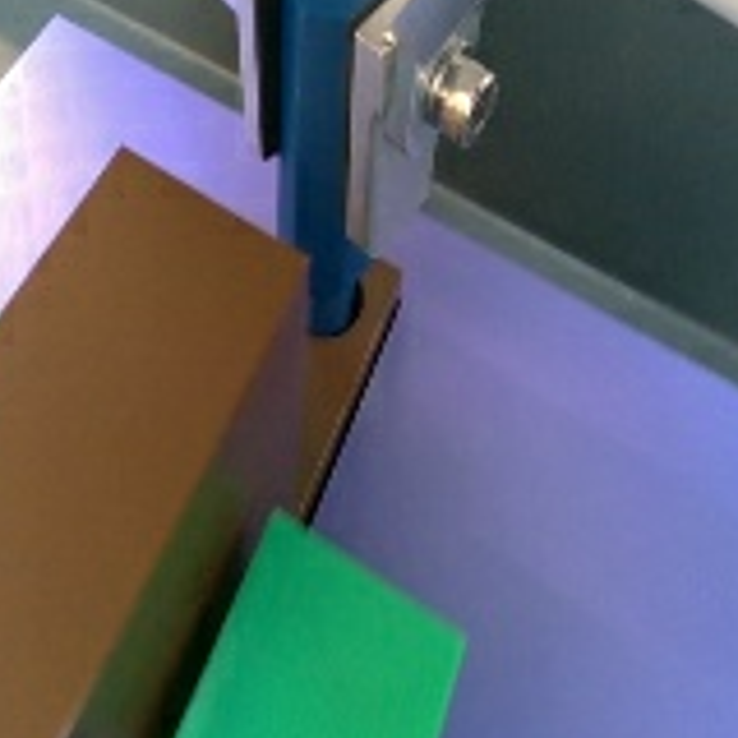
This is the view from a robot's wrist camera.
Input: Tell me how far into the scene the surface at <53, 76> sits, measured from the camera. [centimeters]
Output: About 20.6 centimeters.
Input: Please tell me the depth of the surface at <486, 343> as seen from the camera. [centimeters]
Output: About 18.8 centimeters.
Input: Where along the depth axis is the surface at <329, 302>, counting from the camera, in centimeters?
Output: About 16.3 centimeters.
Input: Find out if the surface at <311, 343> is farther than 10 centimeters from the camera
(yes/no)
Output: Yes.
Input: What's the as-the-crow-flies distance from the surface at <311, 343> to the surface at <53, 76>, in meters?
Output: About 0.109 meters.
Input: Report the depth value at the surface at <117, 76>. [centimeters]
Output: About 21.0 centimeters.
